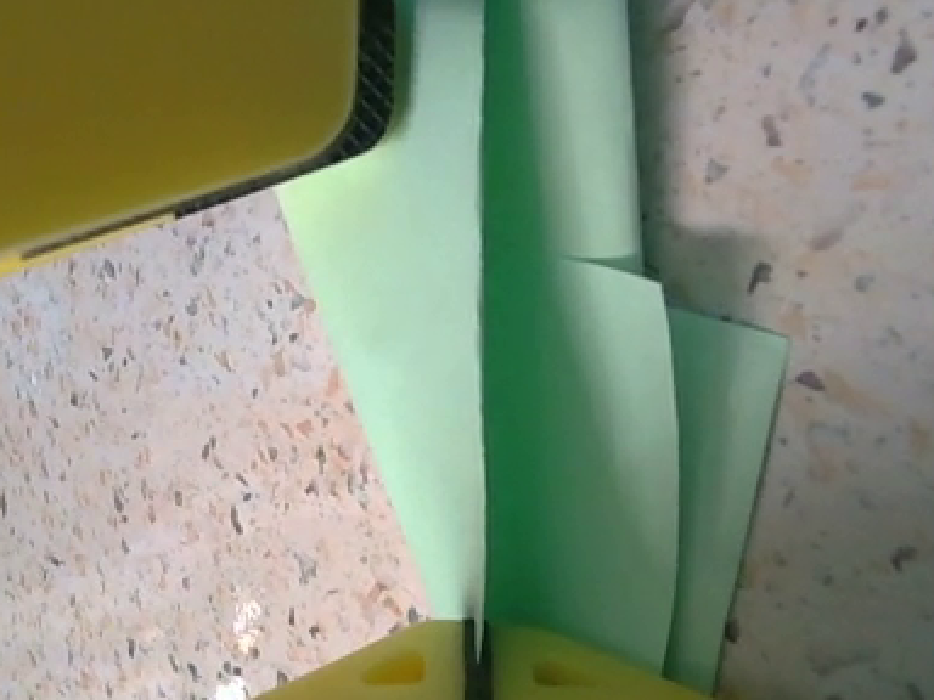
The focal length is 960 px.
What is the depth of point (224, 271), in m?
0.133
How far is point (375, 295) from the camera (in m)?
0.101
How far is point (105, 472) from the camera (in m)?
0.165
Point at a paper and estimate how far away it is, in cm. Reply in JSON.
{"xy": [726, 360], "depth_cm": 7.7}
